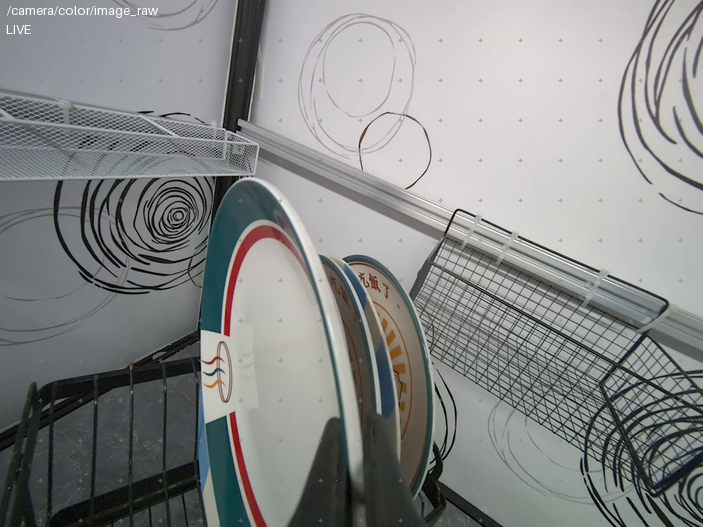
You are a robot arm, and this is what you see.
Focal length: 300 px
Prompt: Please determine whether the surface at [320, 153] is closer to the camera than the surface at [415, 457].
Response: no

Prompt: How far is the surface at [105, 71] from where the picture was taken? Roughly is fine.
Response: around 37 centimeters

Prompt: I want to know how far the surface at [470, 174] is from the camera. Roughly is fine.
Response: around 43 centimeters

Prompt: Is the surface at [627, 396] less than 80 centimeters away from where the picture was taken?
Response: yes

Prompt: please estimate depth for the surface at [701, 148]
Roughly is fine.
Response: around 32 centimeters

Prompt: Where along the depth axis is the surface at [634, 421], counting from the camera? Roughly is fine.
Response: around 41 centimeters

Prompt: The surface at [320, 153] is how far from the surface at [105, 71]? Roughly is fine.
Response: around 29 centimeters

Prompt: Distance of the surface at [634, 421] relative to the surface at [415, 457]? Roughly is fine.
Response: around 44 centimeters

